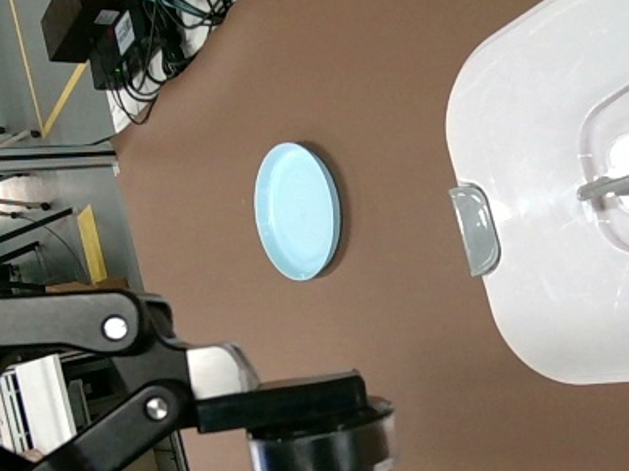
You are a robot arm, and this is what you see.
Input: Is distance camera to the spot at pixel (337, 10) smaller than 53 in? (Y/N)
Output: Y
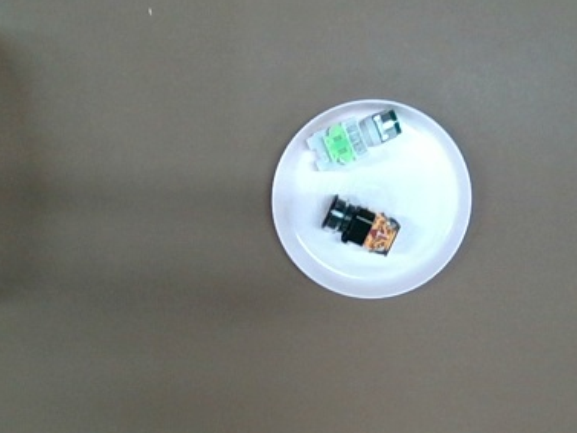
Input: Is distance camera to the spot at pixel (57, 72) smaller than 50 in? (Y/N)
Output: Y
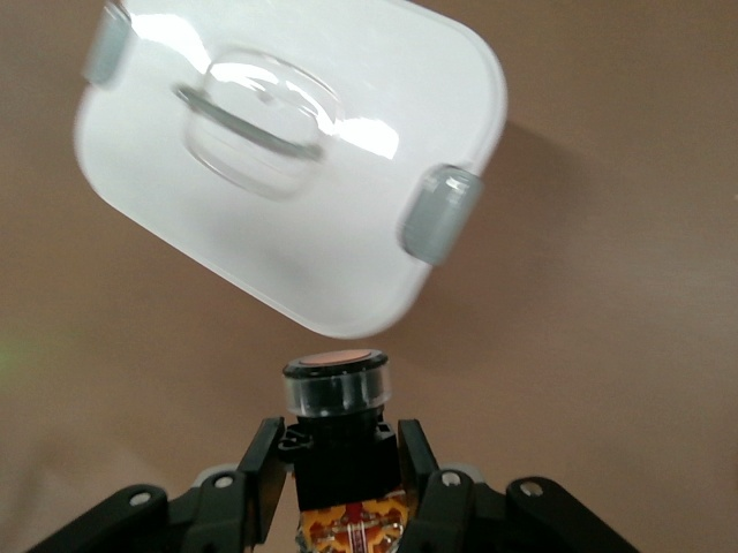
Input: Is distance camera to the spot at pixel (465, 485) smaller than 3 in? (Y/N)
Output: N
